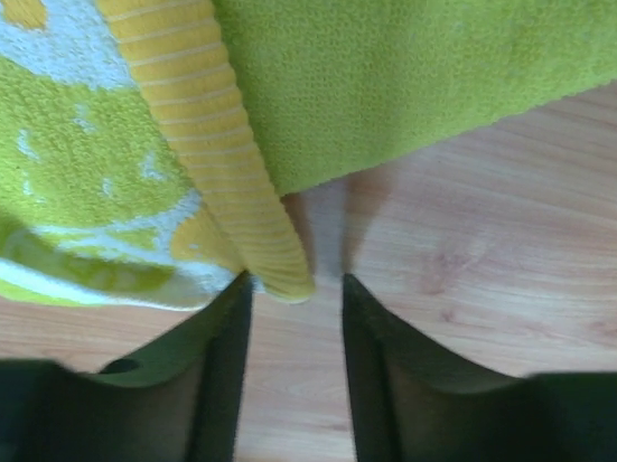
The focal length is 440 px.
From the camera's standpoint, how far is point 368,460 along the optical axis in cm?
9.2

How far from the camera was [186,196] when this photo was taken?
0.10 meters

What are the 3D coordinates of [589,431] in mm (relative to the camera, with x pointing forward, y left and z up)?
(31, -20, -14)

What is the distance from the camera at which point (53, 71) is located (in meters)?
0.08

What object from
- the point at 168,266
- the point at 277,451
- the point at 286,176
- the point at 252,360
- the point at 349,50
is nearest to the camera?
the point at 349,50

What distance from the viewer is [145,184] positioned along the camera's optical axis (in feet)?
0.33

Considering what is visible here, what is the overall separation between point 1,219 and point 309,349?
0.13m

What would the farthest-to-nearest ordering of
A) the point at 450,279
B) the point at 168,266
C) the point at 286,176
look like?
1. the point at 450,279
2. the point at 168,266
3. the point at 286,176

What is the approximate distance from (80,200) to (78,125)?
0.02 metres

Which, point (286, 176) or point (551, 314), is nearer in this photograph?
point (286, 176)

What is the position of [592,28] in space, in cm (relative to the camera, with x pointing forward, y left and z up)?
(7.6, -4.9, 3.5)

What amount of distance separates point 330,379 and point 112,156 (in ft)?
0.53

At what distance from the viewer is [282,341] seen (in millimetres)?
188

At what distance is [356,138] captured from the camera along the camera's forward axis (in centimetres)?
9.5

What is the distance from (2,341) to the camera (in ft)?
0.65

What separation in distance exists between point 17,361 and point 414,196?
10.4cm

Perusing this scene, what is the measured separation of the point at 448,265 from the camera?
0.477 feet

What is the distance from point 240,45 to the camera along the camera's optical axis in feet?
0.27

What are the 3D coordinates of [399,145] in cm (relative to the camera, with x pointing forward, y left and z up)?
(9.7, -2.0, 1.9)

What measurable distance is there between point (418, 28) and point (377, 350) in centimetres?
6.1

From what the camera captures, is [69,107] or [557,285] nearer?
[69,107]

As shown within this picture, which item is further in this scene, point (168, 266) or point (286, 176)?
point (168, 266)
